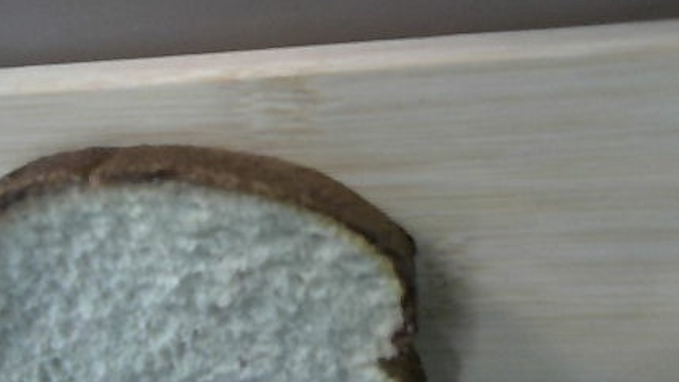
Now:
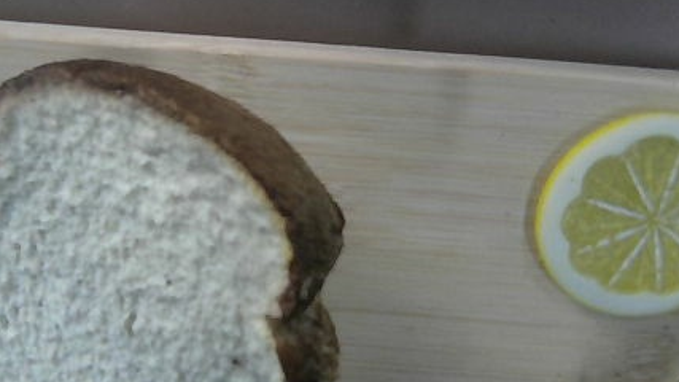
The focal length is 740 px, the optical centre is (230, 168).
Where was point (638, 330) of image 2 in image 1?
out of view
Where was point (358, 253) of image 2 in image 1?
[498, 326]
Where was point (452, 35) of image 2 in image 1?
out of view
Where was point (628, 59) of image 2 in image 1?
out of view
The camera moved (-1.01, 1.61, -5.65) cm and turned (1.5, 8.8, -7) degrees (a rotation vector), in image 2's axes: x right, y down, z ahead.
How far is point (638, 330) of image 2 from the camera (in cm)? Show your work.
In image 1: out of view, so can't triangulate
Depth ≈ 21.2 cm
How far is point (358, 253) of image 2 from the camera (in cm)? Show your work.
In image 1: (498, 326)
Lens distortion: small
With the camera's turn undone = (498, 326) rotated by (-1.5, -8.8, 7) degrees = (356, 363)
Parallax in y = 363 - 253 = 110 px
Pixels from centre = 363 - 168 = 195 px
Depth = (focal length · move down - pixels from centre · move ahead) / parallax = (740 · 1.61 - 195 · (-5.65)) / 110 = (1191.4 - (-1101.75)) / 110 = 2293.15 / 110 = 20.8 cm
